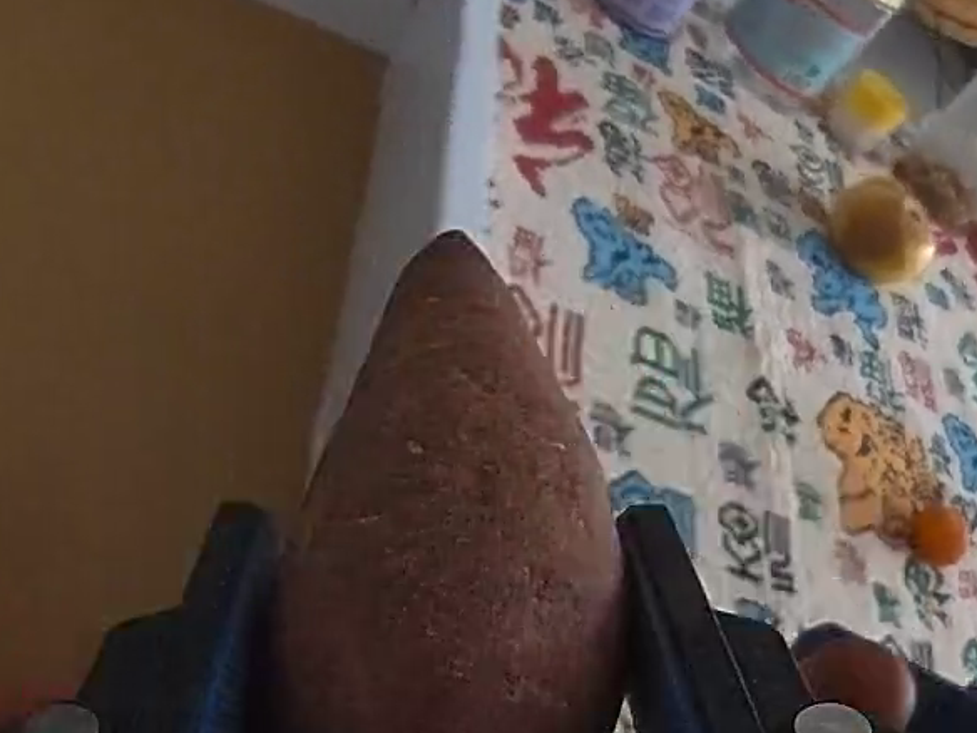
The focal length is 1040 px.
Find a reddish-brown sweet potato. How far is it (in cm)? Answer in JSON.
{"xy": [445, 641], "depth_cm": 9.0}
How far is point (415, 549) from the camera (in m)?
0.10
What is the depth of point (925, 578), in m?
0.45
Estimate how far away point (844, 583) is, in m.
0.42
